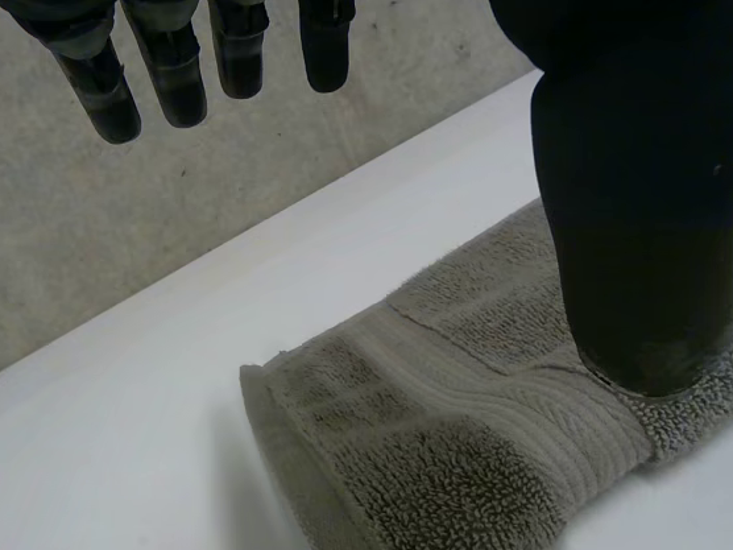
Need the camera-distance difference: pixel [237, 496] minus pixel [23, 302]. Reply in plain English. Depth difference is -34.6 centimetres.
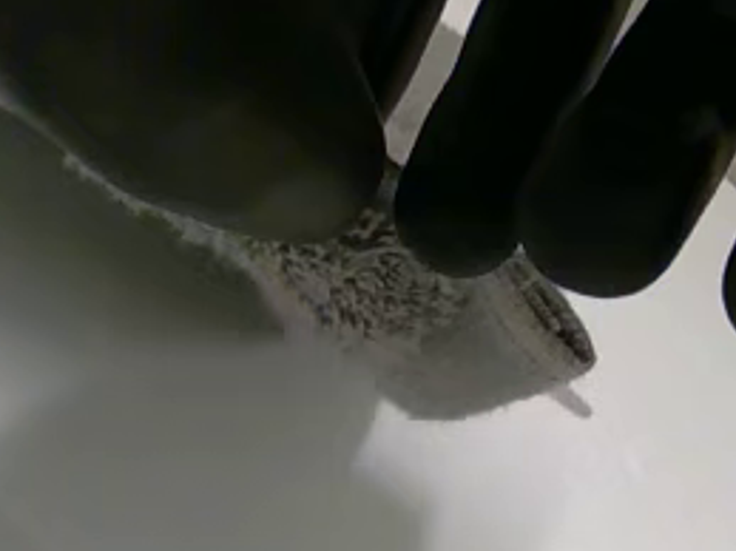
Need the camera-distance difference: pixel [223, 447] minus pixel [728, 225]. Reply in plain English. Depth difference is -35.1 centimetres.
